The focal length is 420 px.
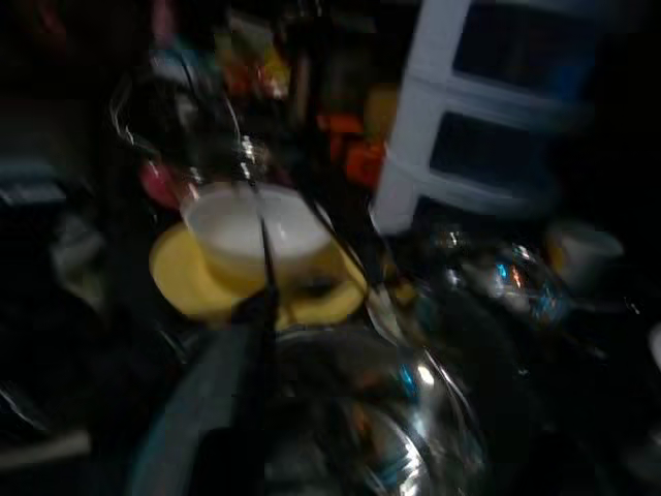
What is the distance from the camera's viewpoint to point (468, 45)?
427 millimetres

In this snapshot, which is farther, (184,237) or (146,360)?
(184,237)

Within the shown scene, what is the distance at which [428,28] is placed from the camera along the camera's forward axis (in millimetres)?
458

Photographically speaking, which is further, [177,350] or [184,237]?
[184,237]

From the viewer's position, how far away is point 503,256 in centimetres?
41.2

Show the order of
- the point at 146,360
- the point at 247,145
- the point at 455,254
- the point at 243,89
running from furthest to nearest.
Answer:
the point at 243,89 > the point at 247,145 > the point at 455,254 > the point at 146,360

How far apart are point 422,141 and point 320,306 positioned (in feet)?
0.739

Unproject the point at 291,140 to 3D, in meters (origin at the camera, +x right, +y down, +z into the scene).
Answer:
(-0.084, -0.195, 0.840)

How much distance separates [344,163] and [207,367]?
0.703 metres

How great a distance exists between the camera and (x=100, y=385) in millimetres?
284

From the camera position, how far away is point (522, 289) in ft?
1.239

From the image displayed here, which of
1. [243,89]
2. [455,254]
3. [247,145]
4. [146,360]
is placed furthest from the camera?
[243,89]

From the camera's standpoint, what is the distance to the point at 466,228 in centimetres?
44.7

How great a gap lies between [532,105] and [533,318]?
219 mm

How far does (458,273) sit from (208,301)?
9.55 inches

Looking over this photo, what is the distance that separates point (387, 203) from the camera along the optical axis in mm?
537

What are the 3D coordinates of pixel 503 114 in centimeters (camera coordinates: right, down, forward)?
(17.9, -12.8, 43.6)

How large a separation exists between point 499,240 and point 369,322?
16.3 cm

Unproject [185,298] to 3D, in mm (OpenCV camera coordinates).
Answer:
(-133, 56, 370)

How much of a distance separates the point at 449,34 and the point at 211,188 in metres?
0.307

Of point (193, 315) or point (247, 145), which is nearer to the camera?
point (193, 315)

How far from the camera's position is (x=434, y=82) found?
45.2 centimetres

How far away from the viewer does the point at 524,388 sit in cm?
7.6
